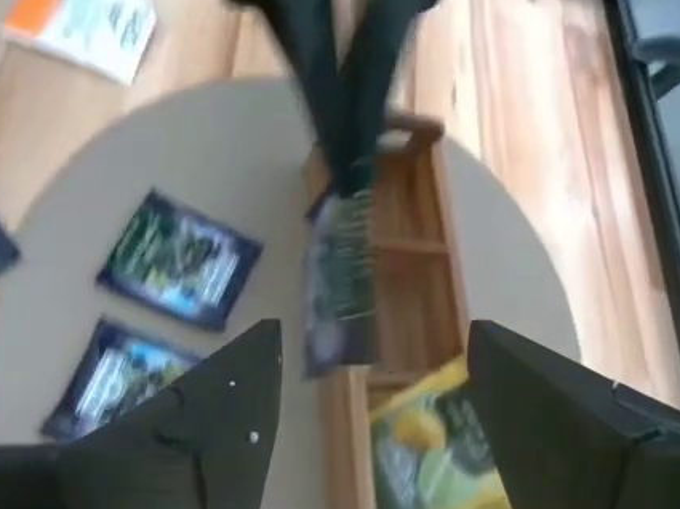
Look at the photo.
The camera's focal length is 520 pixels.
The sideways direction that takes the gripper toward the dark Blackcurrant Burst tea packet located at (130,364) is left.
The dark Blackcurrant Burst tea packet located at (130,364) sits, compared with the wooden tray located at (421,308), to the left in the photo.
